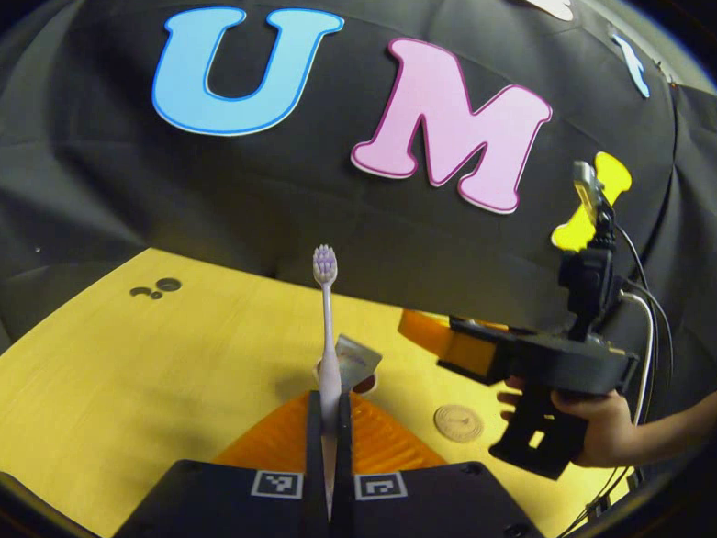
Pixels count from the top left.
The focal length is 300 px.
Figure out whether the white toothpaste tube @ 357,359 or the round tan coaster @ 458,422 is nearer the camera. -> the white toothpaste tube
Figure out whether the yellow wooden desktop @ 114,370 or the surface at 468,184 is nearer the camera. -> the yellow wooden desktop @ 114,370
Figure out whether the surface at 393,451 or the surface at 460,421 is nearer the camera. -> the surface at 393,451
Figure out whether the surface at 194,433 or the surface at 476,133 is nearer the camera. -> the surface at 194,433
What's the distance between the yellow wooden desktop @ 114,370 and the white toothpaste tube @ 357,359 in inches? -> 12.5 inches
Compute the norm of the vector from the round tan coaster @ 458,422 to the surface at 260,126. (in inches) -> 24.7 inches
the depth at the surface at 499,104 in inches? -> 16.5 inches
